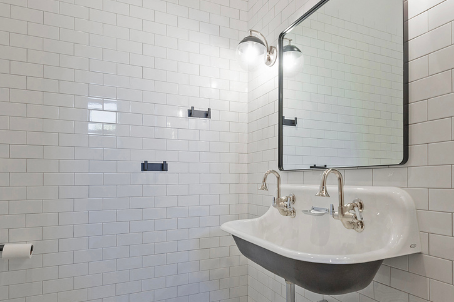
Question: From this vantage point, how far off is the chrome faucet near (343, 209) in m? Answer in JSON.
Answer: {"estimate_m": 1.23}

